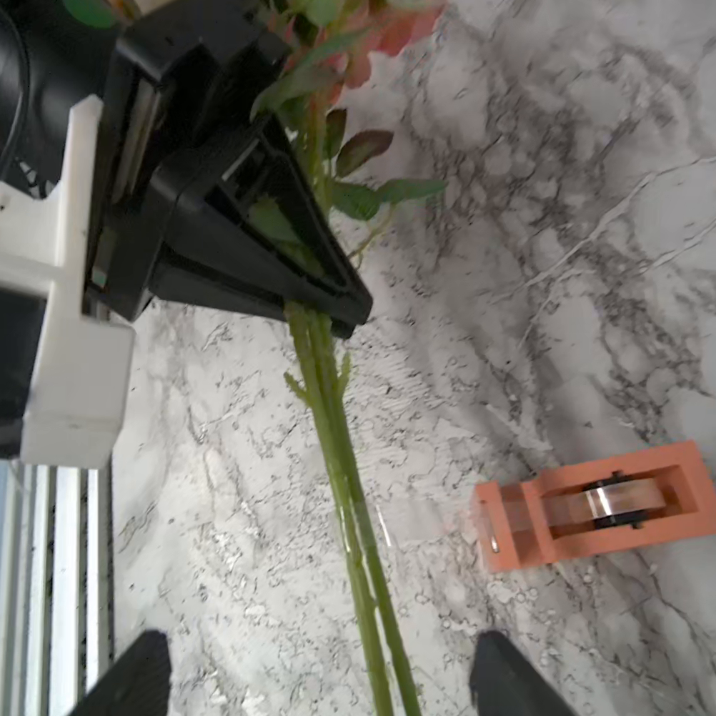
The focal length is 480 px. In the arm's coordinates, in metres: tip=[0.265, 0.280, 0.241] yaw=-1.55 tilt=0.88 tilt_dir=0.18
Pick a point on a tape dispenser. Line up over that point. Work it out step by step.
Tape dispenser: pixel (612, 516)
Where the gripper would land: (366, 642)
Offset right in the image ≈ 0.118 m
Offset up in the image ≈ 0.052 m
Image right, in the arm's axes = (cos(yaw), sin(yaw)) = (cos(-1.55), sin(-1.55)) = (0.021, -1.000)
Image up, in the arm's axes = (-sin(yaw), cos(yaw)) = (1.000, 0.021)
Move = offset right · image right + offset up · image up = 0.118 · (0.021, -1.000) + 0.052 · (1.000, 0.021) = (0.054, -0.117) m
Target = tip + move = (0.265, 0.280) + (0.054, -0.117) = (0.319, 0.163) m
Length of the move = √(0.054² + (-0.117)²) = 0.129 m
Lined up already (within 0.02 m)? 0.129 ≥ 0.02, so no
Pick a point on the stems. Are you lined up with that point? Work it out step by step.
Stems: pixel (345, 480)
Where the gripper would land: (366, 642)
Offset right in the image ≈ -0.006 m
Offset up in the image ≈ 0.048 m
Image right, in the arm's axes = (cos(yaw), sin(yaw)) = (cos(-1.55), sin(-1.55)) = (0.021, -1.000)
Image up, in the arm's axes = (-sin(yaw), cos(yaw)) = (1.000, 0.021)
Move = offset right · image right + offset up · image up = -0.006 · (0.021, -1.000) + 0.048 · (1.000, 0.021) = (0.048, 0.007) m
Target = tip + move = (0.265, 0.280) + (0.048, 0.007) = (0.313, 0.287) m
Length of the move = √(0.048² + 0.007²) = 0.049 m
Lined up (within 0.02 m)? 0.049 ≥ 0.02, so no
